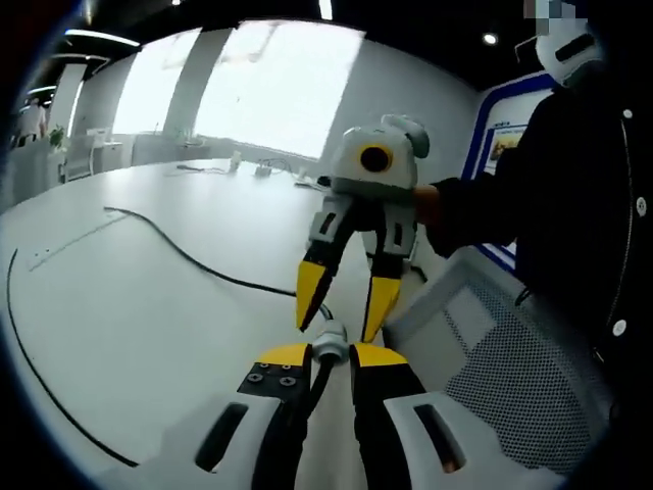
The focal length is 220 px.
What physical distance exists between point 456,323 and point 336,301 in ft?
0.590

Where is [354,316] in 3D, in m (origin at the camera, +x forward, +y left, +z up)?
(0.301, -0.035, -0.101)

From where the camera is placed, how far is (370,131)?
0.157 meters

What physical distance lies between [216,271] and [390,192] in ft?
0.886

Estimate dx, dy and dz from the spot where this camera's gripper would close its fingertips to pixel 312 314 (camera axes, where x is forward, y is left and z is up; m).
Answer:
(0.036, 0.016, 0.009)

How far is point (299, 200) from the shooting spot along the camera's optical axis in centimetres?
87.4

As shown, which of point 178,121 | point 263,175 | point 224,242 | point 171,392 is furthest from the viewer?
point 178,121

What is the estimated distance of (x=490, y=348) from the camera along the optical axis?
155mm

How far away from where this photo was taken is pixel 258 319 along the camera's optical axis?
0.244 m

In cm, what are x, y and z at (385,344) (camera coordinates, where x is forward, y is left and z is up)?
(28.6, -8.0, -14.2)

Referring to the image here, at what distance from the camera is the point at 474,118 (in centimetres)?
178.5

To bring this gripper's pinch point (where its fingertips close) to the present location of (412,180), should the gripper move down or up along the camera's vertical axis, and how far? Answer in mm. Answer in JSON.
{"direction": "up", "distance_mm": 116}

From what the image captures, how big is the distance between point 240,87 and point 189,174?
1.936 m

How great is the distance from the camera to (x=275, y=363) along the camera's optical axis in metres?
0.085

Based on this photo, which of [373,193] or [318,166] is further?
[318,166]

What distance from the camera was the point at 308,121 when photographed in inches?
81.04

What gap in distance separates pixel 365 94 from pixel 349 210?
7.660 feet

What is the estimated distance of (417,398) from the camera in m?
0.053

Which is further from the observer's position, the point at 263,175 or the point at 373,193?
the point at 263,175

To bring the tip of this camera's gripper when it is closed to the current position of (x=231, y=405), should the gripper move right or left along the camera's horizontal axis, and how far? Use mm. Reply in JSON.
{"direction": "left", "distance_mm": 35}

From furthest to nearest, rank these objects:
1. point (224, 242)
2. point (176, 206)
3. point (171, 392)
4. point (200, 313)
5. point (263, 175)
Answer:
1. point (263, 175)
2. point (176, 206)
3. point (224, 242)
4. point (200, 313)
5. point (171, 392)

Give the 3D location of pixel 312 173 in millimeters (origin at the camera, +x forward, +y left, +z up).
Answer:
(2235, 188, 800)

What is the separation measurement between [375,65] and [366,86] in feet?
1.029

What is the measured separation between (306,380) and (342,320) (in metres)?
0.219

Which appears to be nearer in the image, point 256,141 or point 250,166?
point 250,166

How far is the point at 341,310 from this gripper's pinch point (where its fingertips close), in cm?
19.5

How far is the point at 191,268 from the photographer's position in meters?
0.279
